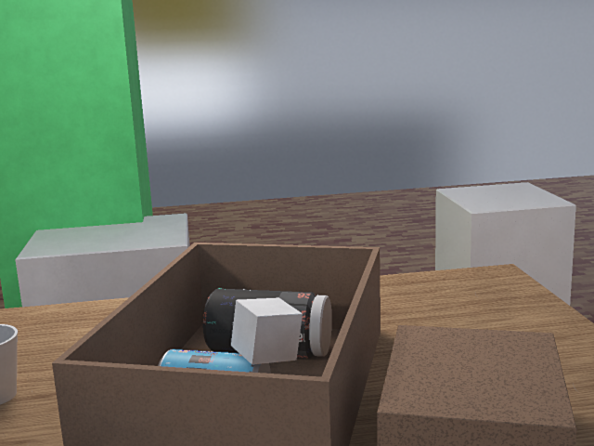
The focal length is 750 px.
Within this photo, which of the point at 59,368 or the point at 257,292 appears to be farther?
the point at 257,292

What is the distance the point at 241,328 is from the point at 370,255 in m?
0.245

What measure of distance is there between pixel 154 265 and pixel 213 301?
1.239m

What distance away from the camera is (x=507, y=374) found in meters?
0.703

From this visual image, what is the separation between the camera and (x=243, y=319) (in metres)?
0.777

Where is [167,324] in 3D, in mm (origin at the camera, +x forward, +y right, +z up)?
(936, -163, -128)

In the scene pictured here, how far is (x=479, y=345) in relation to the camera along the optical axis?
0.768m

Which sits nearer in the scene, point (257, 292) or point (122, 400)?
point (122, 400)

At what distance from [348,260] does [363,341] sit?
0.171 meters

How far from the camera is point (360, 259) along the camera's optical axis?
39.00 inches

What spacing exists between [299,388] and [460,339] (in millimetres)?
223

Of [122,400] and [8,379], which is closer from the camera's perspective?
[122,400]

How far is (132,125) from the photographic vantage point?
231.2cm

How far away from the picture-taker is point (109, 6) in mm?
2214

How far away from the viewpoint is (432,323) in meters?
1.037

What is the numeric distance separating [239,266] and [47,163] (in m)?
1.470

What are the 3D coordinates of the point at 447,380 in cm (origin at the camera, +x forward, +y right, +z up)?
(69.7, 14.1, -14.7)

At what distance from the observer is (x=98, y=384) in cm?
68.4

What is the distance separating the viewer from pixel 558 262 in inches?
89.95

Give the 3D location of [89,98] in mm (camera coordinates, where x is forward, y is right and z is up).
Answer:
(2273, -633, 381)

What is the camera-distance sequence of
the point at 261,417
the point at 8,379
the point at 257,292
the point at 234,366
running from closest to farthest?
the point at 261,417 → the point at 234,366 → the point at 8,379 → the point at 257,292

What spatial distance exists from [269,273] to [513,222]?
4.553 ft

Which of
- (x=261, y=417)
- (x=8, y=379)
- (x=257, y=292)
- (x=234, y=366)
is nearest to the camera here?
(x=261, y=417)
